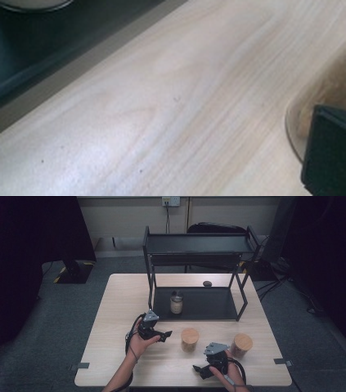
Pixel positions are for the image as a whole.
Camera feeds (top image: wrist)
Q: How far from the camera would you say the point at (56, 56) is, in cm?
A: 15.7
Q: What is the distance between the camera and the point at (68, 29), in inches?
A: 6.8
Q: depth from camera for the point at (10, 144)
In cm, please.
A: 14.0
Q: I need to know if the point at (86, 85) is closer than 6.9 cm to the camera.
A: No.
